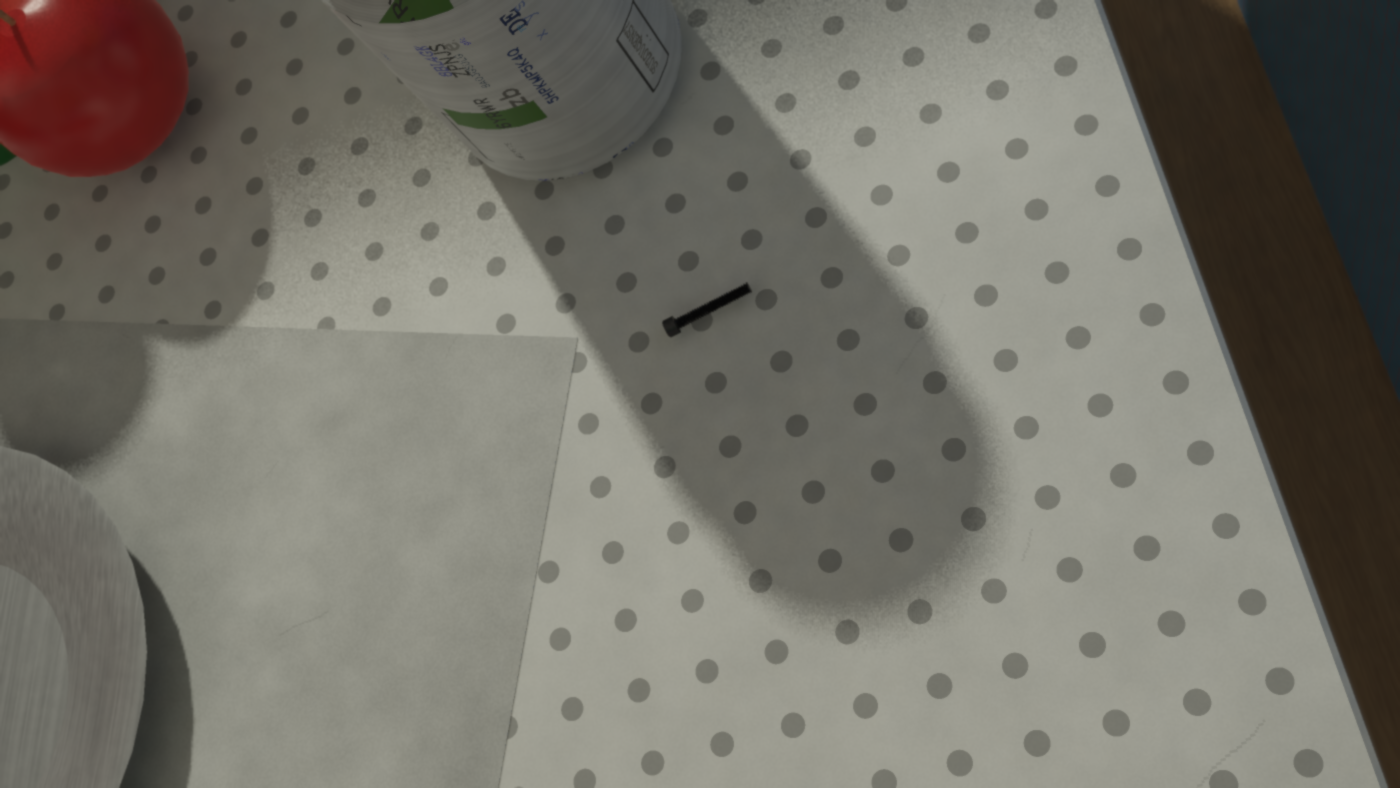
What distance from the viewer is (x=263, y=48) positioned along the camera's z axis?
61.2cm

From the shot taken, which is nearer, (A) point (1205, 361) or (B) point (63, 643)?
(A) point (1205, 361)

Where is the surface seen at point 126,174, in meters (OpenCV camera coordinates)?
(-0.221, -0.085, 0.614)

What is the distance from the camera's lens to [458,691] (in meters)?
0.50

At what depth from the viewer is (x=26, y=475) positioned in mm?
564

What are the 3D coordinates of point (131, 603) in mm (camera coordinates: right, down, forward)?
(-190, 70, 532)

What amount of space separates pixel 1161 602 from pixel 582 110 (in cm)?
23.2

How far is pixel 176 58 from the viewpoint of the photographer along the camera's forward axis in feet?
1.91

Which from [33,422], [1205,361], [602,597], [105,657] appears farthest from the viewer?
[33,422]

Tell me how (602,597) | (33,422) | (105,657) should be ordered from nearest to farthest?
1. (602,597)
2. (105,657)
3. (33,422)

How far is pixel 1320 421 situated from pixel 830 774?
2.848ft

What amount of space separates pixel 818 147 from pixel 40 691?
0.32 meters

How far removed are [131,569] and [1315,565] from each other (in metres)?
0.91

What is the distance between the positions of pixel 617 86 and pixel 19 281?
0.864 ft

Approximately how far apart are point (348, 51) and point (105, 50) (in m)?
0.09

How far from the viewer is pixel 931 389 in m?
0.48

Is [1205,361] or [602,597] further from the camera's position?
[602,597]

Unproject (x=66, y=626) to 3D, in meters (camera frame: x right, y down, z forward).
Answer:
(-0.219, 0.080, 0.550)

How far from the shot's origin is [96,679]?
1.747 ft

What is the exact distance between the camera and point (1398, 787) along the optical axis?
111.0 cm

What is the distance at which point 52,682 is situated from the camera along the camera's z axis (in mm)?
546

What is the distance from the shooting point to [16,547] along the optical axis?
56.5cm
